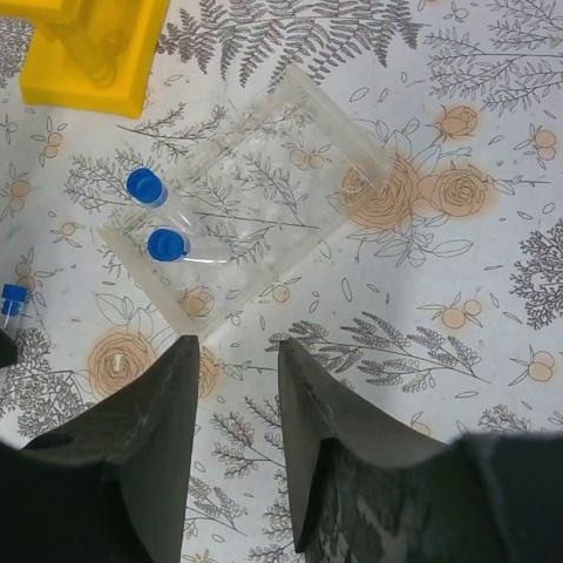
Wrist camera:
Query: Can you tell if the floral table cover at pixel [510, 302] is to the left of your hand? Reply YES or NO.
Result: NO.
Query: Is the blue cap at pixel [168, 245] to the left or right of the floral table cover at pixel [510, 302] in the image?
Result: left
